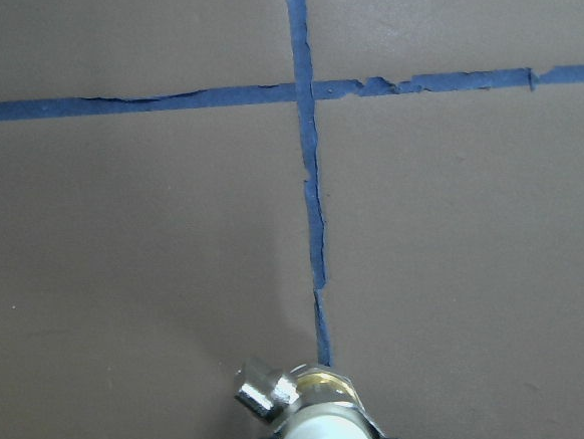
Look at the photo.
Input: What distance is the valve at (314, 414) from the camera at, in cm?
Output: Looks like 18.3 cm.
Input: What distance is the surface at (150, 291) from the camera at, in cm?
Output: Looks like 23.9 cm.
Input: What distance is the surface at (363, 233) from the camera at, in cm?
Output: Looks like 24.6 cm.
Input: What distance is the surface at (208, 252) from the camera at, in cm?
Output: Looks like 24.2 cm.
